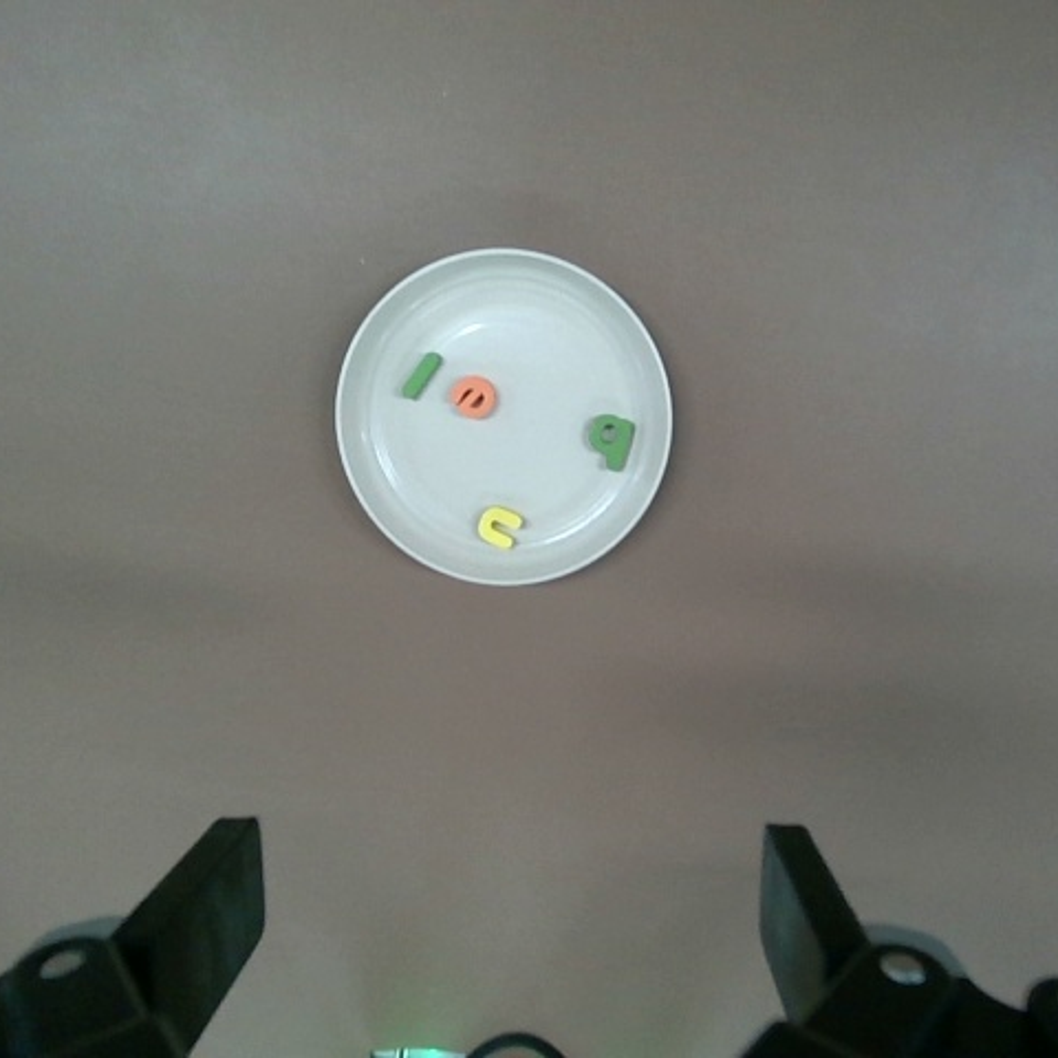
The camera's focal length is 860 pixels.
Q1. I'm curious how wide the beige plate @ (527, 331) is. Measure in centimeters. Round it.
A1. 20

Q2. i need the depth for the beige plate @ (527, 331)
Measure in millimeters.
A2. 510

